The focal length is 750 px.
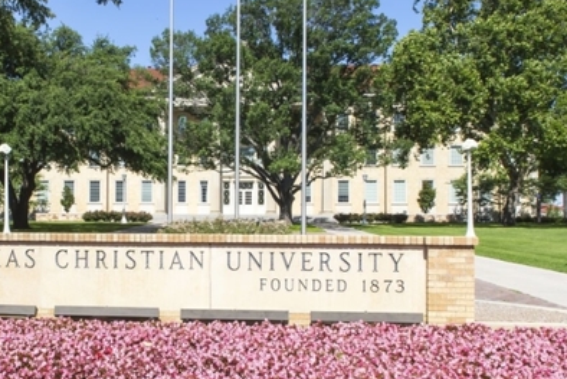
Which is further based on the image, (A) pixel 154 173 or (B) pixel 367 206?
(B) pixel 367 206

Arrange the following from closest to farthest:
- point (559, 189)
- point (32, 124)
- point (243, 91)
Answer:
1. point (32, 124)
2. point (243, 91)
3. point (559, 189)

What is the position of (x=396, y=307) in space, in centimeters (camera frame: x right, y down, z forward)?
(135, 144, 942)

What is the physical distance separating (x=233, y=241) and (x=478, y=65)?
4571 centimetres

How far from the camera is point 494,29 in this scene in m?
52.2

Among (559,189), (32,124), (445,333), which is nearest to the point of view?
(445,333)

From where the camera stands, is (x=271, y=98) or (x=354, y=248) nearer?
(x=354, y=248)

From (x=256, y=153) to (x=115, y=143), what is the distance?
15.2 meters

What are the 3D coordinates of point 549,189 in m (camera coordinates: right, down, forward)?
(23.95, 0.07, 73.44)

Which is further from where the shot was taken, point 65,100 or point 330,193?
point 330,193

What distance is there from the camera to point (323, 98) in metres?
50.4

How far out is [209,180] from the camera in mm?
74620

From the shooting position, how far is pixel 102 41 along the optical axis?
47935 mm

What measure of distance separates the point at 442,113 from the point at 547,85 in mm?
6501

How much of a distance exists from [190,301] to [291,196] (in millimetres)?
44149

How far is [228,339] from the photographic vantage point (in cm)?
759

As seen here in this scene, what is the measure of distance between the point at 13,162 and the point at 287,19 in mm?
21996

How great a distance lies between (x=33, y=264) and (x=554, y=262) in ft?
63.0

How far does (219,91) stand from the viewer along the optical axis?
161 ft

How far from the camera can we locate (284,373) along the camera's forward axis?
6.29 m

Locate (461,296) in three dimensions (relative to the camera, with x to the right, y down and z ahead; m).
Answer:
(2.10, 1.29, 9.44)

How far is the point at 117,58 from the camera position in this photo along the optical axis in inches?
1773

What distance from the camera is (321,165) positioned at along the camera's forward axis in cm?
5336
